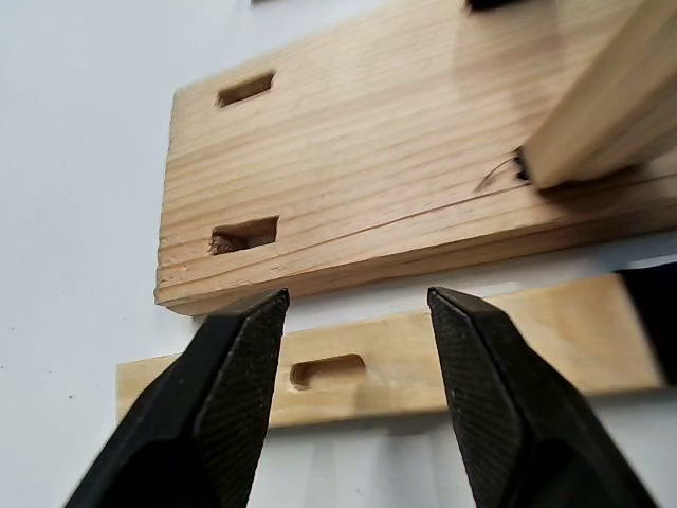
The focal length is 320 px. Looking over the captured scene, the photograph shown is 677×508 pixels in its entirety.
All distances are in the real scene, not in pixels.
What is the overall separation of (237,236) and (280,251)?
0.04 m

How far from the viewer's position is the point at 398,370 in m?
0.12

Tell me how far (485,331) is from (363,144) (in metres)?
0.11

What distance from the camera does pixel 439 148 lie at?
0.451ft

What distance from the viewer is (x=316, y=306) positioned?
6.22 inches

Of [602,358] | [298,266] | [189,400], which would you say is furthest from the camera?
[298,266]

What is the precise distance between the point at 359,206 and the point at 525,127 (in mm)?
73

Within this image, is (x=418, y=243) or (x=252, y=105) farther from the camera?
(x=252, y=105)

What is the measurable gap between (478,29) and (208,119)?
151 mm

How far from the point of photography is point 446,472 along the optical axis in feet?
0.39

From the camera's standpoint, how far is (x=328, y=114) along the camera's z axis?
6.45 inches

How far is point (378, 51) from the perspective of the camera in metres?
0.17

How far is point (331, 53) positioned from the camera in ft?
0.58

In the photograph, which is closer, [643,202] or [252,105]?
[643,202]

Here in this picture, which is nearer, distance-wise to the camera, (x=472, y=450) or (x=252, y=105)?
(x=472, y=450)

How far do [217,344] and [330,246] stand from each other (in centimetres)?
8.2

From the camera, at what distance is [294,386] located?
0.14 metres

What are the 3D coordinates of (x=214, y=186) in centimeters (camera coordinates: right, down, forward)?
(-7.3, -4.8, 17.5)

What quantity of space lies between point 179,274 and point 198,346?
0.12 m

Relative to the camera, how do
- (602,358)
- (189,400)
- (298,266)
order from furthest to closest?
(298,266) → (602,358) → (189,400)

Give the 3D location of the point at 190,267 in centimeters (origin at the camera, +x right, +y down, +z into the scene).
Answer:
(-8.0, -0.4, 16.3)

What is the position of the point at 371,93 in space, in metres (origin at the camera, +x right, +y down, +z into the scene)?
(0.011, -0.089, 0.159)

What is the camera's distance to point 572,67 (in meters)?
0.13
